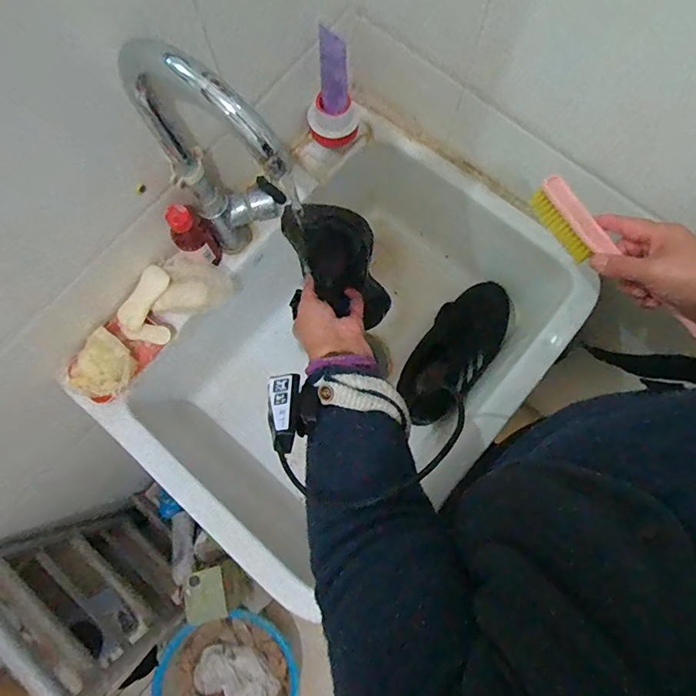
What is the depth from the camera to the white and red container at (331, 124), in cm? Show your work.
Edges: (320, 93), (320, 145)
True span across the line of sight ~ 7.4 cm
Apparent span = 145 - 93 = 52 px
Focal length ~ 460 px
Distance = focal length * true span / apparent span = 460 * 7.4 / 52 = 65.5 cm
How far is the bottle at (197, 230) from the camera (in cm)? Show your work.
Edges: (167, 208), (220, 262)
True span across the line of sight ~ 9.4 cm
Apparent span = sqrt((220 - 167)**2 + (262 - 208)**2) = 76 px
Distance = focal length * true span / apparent span = 460 * 9.4 / 76 = 56.9 cm
